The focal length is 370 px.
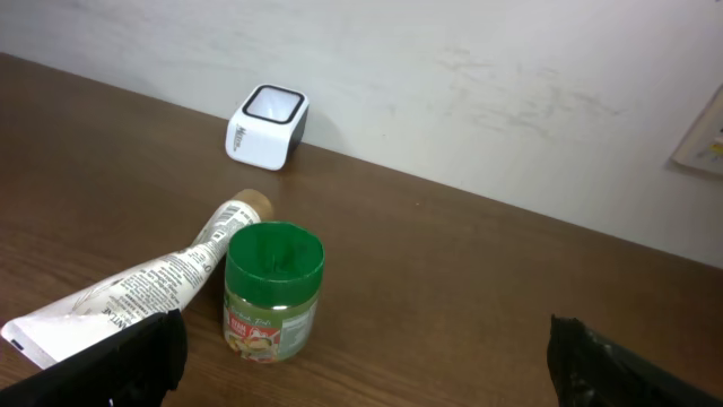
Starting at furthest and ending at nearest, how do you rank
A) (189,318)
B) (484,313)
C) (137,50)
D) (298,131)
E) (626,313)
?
(137,50), (298,131), (626,313), (484,313), (189,318)

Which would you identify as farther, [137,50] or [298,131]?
[137,50]

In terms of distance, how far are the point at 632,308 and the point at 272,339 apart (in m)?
0.435

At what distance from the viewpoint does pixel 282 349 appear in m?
0.260

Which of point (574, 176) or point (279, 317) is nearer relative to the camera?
point (279, 317)

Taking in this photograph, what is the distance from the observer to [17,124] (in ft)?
1.584

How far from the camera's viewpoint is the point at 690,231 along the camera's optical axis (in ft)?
1.896

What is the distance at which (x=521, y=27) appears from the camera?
50.6cm

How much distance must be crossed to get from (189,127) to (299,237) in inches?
17.06

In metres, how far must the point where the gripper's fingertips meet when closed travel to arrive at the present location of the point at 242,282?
0.155

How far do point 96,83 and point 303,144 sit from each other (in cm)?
40.8

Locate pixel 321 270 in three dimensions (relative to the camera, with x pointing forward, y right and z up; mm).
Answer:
(249, -25, -46)

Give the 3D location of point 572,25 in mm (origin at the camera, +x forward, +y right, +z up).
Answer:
(492, 290, 240)

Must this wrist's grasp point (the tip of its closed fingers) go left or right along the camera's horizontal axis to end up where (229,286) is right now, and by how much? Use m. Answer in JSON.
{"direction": "left", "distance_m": 0.085}

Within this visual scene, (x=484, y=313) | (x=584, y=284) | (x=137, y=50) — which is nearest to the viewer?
(x=484, y=313)

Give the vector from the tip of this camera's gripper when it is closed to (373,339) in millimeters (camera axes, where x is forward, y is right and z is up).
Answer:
(215, 13, -81)

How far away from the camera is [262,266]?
23.7 centimetres

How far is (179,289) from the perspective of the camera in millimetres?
259

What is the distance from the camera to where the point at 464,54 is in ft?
1.760

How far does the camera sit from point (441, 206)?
554 millimetres

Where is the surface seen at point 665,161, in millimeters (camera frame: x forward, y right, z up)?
(541, 459, 61)

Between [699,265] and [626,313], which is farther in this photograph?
[699,265]

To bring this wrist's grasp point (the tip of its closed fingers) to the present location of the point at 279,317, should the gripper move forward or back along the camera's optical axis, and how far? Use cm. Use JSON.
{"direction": "forward", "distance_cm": 14.4}

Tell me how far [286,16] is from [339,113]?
0.553 ft

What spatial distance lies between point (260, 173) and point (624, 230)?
0.589 meters

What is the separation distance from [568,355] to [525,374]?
0.272 metres

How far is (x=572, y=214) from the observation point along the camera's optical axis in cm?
60.6
